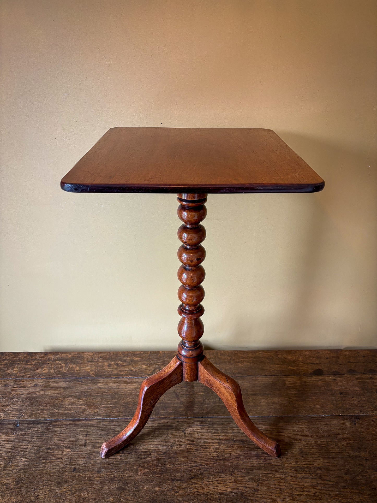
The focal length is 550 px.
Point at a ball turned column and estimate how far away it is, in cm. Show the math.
Pixel: (190, 281)
Edge pixels: (190, 379), (192, 193)
Span in pixels = √((192 - 190)² + (379 - 193)²) = 186 px
Actual span ≈ 46.8 cm
Distance = focal length · actual span / span in pixels = 550 · 46.8 / 186 = 138.4 cm
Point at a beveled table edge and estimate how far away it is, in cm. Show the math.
Pixel: (195, 188)
Edge pixels: (62, 188), (323, 186)
Span in pixels = √((323 - 62)² + (188 - 186)²) = 261 px
Actual span ≈ 51.4 cm
Distance = focal length · actual span / span in pixels = 550 · 51.4 / 261 = 108.3 cm
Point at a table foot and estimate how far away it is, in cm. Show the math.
Pixel: (145, 405)
Edge pixels: (106, 456), (179, 360)
Span in pixels = √((179 - 106)² + (456 - 360)²) = 121 px
Actual span ≈ 32.0 cm
Distance = focal length · actual span / span in pixels = 550 · 32.0 / 121 = 145.5 cm
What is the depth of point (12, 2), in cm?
145.6
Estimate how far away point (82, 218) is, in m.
1.678
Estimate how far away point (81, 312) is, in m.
1.827
